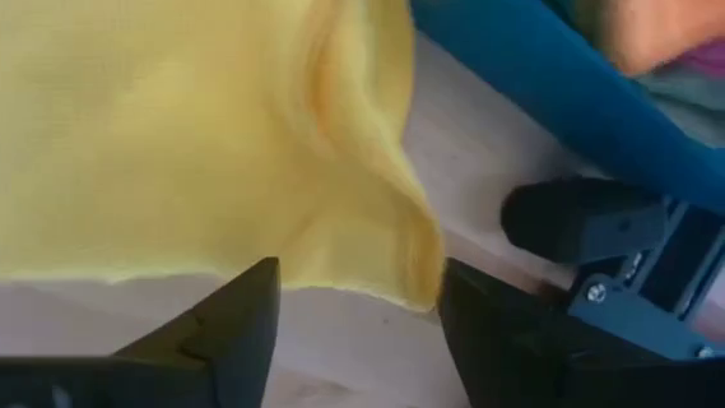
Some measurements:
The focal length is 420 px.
Is the yellow towel located at (171,105) leftwards compared to the claw?
Yes.
My hand camera: how far up or down to the yellow towel located at (171,105) from my aim, in inches?
The up/down offset of the yellow towel located at (171,105) from the tool axis, in the gripper's own frame, is 1.4 inches up.
how far till the fingertips are even with the yellow towel located at (171,105)
(in inches)
Measured along the approach axis, the fingertips are short of the yellow towel located at (171,105) by 1.9 inches.
